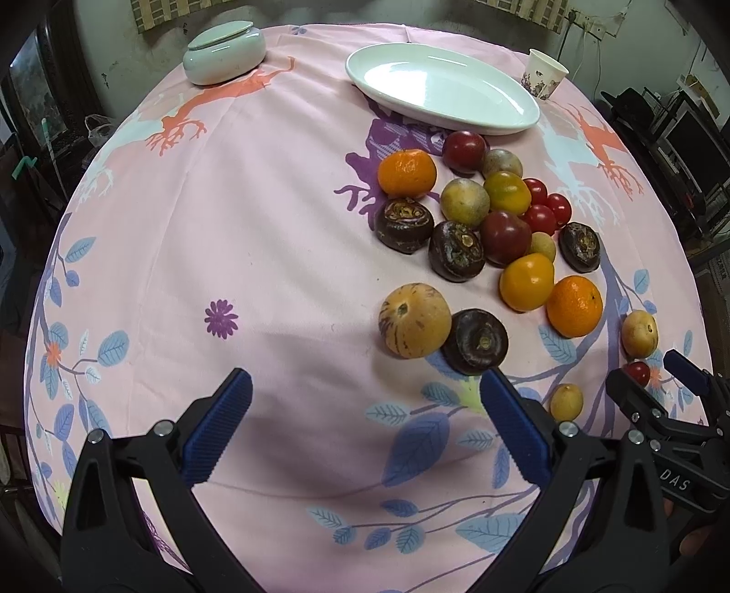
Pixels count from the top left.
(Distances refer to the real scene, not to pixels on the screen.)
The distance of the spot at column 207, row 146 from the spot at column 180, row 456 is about 29.4 centimeters.
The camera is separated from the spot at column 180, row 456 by 5.5 centimeters.
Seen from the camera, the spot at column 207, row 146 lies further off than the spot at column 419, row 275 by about 4.3 centimeters.
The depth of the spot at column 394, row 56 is 31.3 centimeters.
